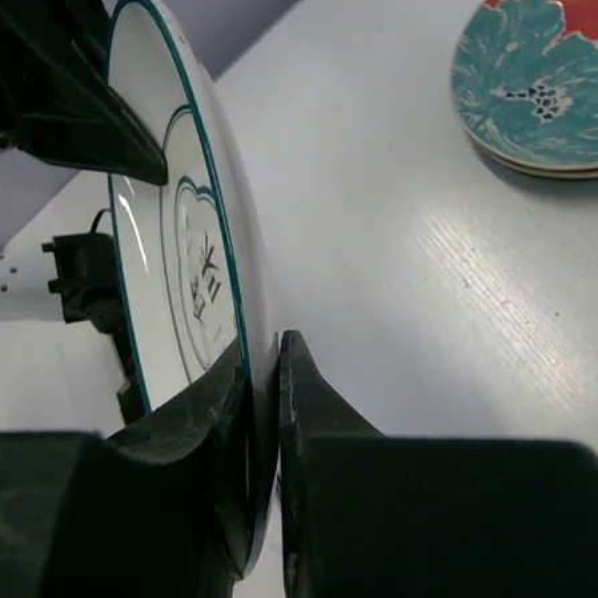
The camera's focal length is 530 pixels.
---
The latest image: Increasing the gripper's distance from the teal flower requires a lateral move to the left.
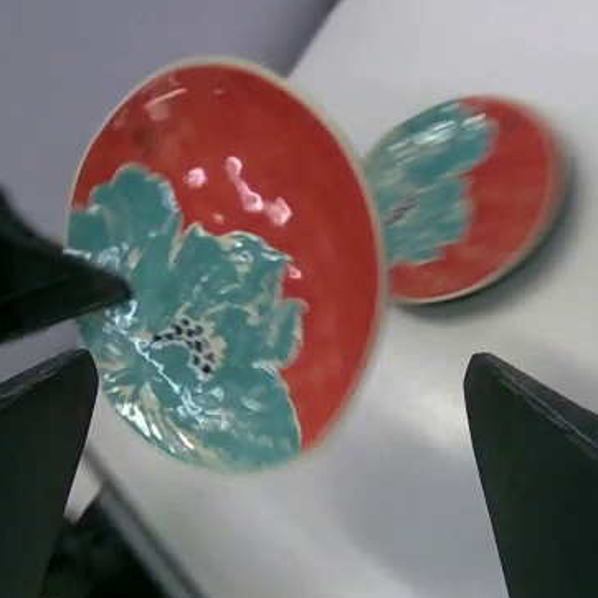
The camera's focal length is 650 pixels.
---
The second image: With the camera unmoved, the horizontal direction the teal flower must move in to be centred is right.
